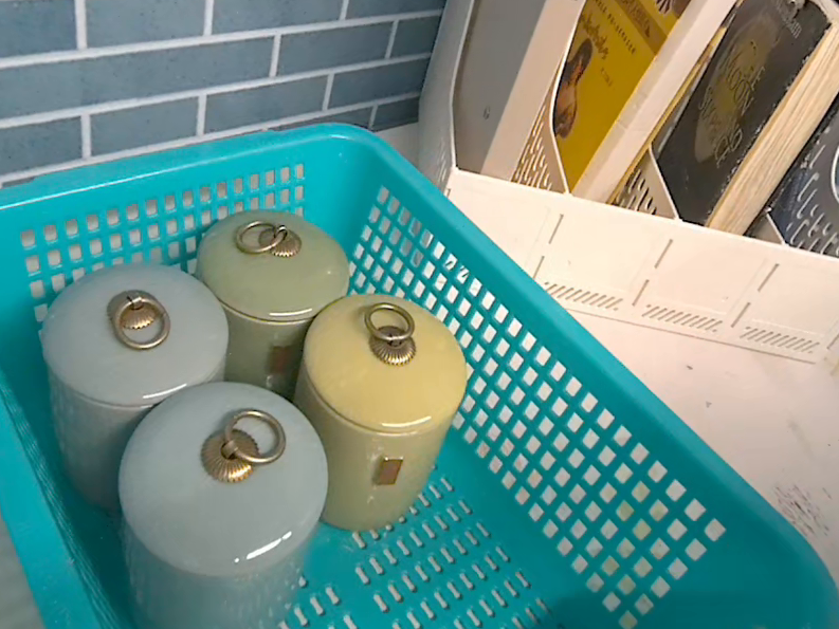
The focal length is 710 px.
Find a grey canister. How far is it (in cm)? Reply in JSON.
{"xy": [225, 461], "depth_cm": 26.9}
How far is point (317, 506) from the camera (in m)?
0.278
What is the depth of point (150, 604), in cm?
28.2
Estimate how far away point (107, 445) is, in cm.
30.9
